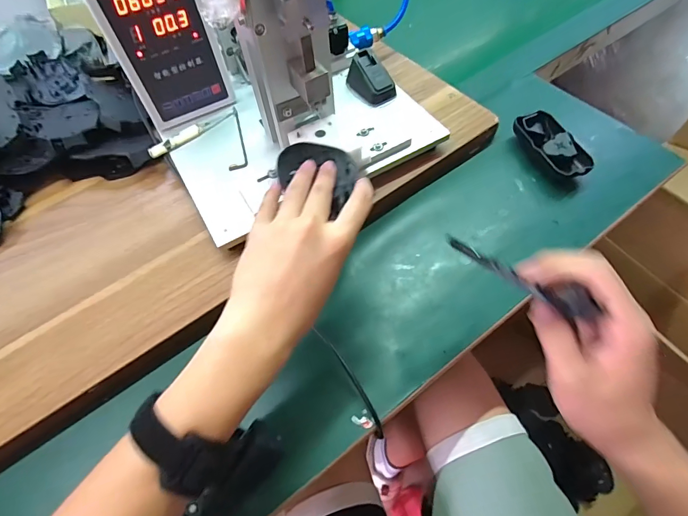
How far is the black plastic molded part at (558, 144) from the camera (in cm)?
49.9
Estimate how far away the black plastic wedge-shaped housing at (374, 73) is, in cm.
50.4
